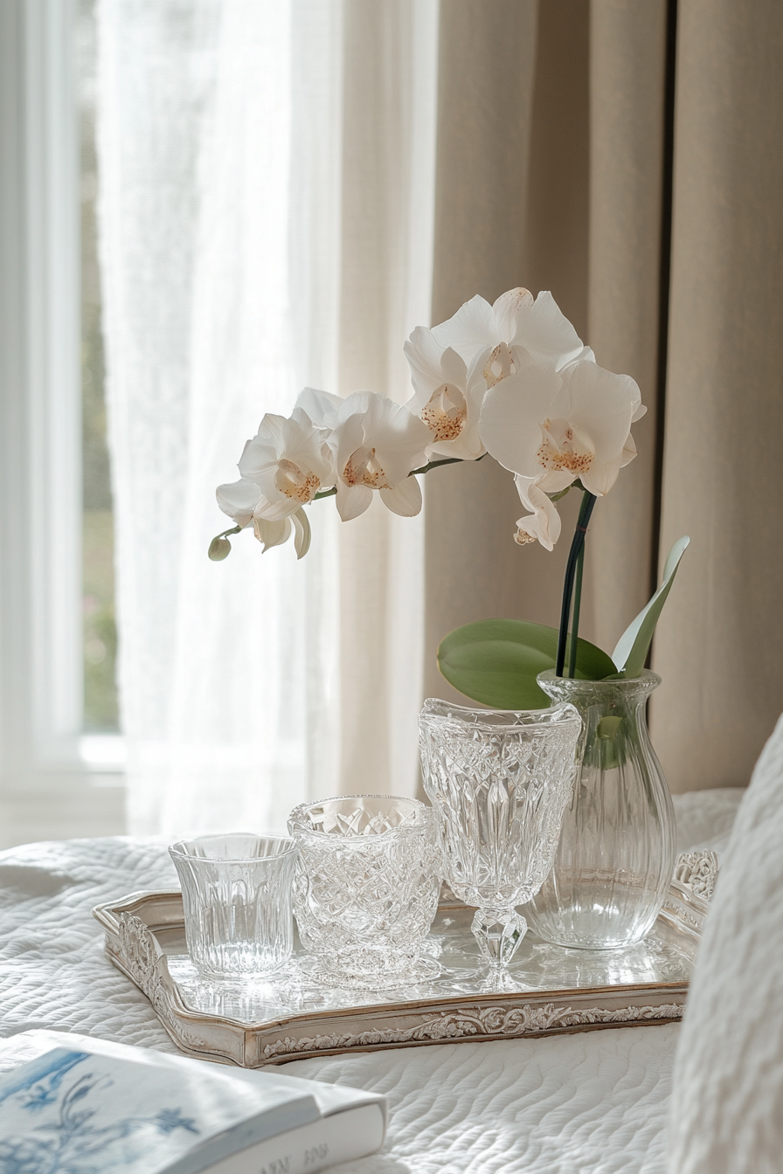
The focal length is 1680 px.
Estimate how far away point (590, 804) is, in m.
1.19
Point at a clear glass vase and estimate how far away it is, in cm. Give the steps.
Location: (609, 822)
Endpoints: (600, 949), (619, 681)
Size in pixels = √((619 − 600)² + (949 − 681)²) = 269 px
True size ≈ 19.0 cm
Distance = focal length × true size / size in pixels = 1680 × 19.0 / 269 = 118.7 cm
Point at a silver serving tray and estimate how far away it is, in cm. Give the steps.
Location: (412, 1007)
Endpoints: (144, 993), (689, 970)
Size in pixels = √((689 − 144)² + (993 − 970)²) = 545 px
True size ≈ 35.9 cm
Distance = focal length × true size / size in pixels = 1680 × 35.9 / 545 = 110.7 cm
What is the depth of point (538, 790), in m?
1.14
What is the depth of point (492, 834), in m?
1.14
